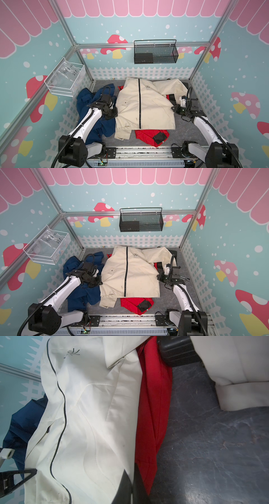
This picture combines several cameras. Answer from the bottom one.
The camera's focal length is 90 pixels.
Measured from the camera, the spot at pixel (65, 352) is 0.251 m away.
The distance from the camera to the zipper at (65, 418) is 0.200 m.
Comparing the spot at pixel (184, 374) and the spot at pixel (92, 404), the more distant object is the spot at pixel (184, 374).
